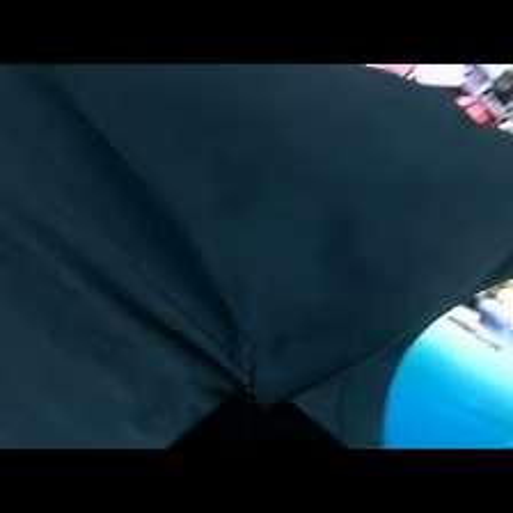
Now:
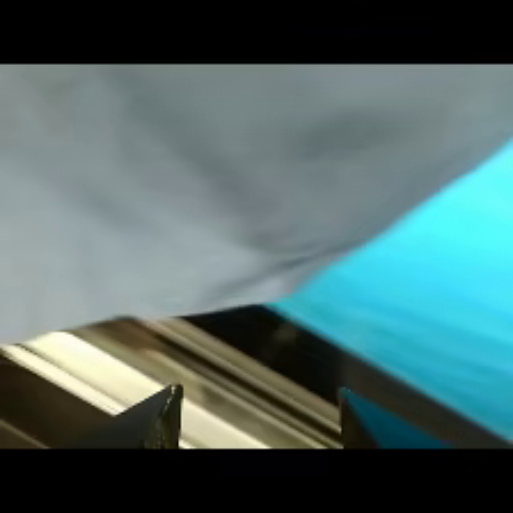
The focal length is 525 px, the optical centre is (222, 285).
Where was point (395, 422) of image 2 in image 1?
on the gripper
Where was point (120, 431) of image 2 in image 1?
on the gripper
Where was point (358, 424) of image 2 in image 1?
on the gripper
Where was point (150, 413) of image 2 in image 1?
on the gripper
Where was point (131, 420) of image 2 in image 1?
on the gripper
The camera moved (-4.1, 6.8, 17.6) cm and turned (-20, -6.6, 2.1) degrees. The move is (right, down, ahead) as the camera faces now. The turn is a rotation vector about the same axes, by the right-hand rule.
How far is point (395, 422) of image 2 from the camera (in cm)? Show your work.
Same point in image 1: it moves with the camera, so can't triangulate
Depth by eye ≈ 13.1 cm
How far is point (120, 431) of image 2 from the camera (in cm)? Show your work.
Same point in image 1: it moves with the camera, so can't triangulate
Depth by eye ≈ 12.2 cm
